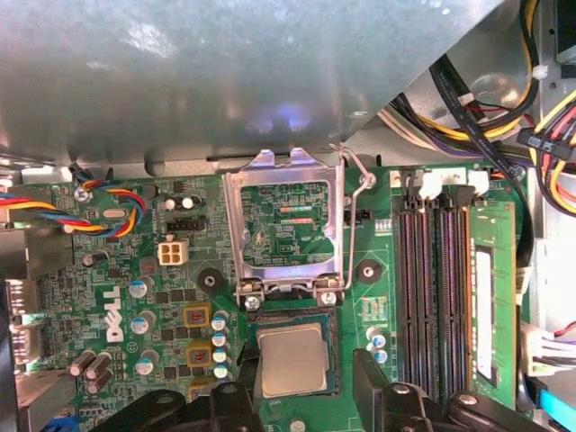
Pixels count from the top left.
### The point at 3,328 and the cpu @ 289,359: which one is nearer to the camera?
The closer one is the point at 3,328.

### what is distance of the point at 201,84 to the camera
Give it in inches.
Roughly 2.7 inches.

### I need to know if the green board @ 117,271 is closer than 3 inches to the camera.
No.

